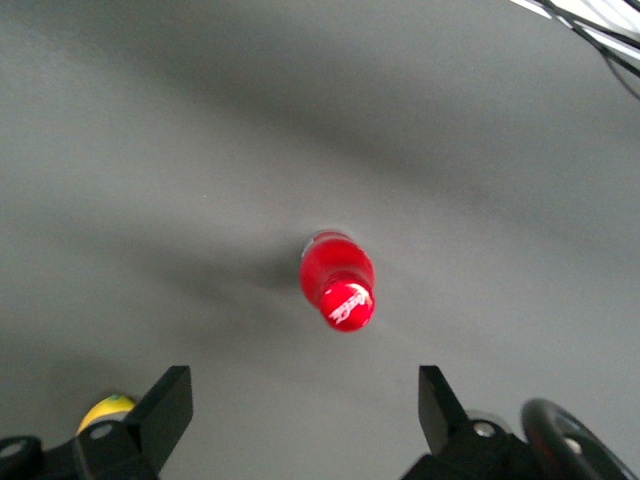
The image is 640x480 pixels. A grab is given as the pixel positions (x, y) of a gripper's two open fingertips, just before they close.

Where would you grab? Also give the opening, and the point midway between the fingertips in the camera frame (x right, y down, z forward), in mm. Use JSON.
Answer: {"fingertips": [[297, 310], [374, 255]], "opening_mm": 52, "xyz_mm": [6, 23, 212]}

